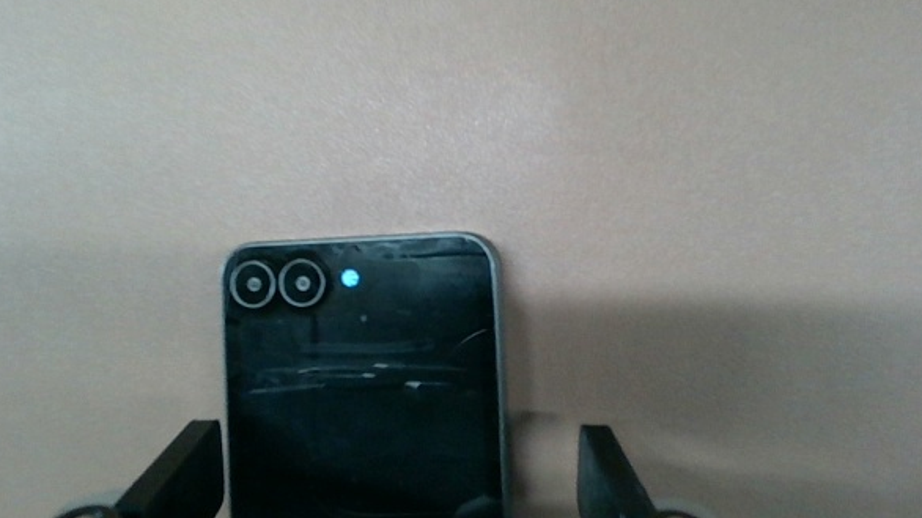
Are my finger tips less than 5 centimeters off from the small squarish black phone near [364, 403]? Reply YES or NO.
YES

